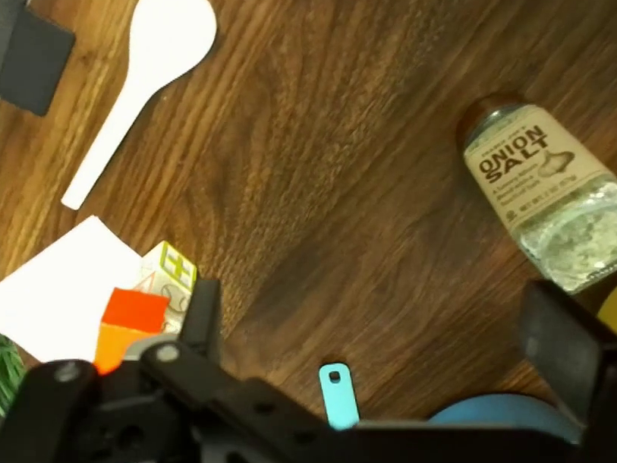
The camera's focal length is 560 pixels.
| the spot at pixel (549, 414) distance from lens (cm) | 41.4 |
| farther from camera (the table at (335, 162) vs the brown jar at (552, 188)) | table |
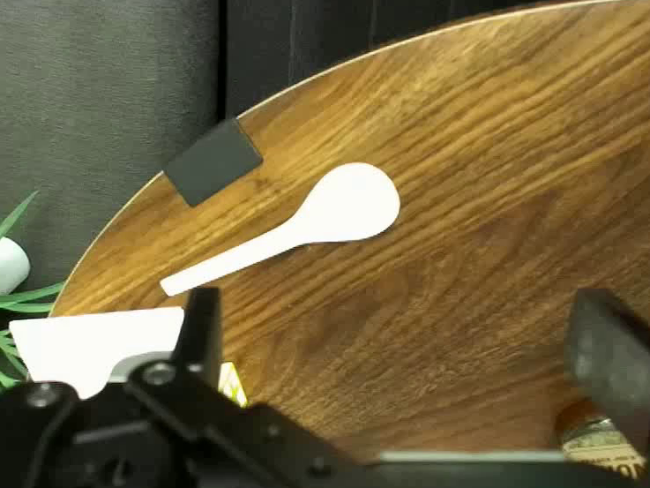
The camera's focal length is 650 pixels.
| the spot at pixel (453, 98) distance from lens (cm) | 29.4 |
